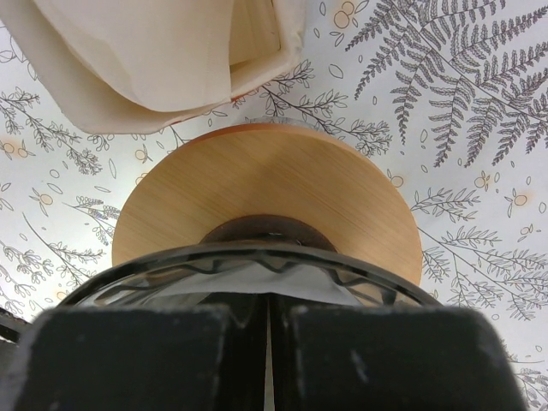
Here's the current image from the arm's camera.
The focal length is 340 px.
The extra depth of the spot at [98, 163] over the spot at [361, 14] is 0.04 metres.
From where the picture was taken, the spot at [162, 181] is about 0.11 metres away.
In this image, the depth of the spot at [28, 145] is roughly 0.22 metres.
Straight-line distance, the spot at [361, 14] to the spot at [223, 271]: 0.16 metres.
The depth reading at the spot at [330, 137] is 0.11 metres.
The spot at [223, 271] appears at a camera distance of 0.10 metres.
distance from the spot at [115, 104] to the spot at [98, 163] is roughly 0.16 metres
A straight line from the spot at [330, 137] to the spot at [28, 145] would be 0.21 metres long.
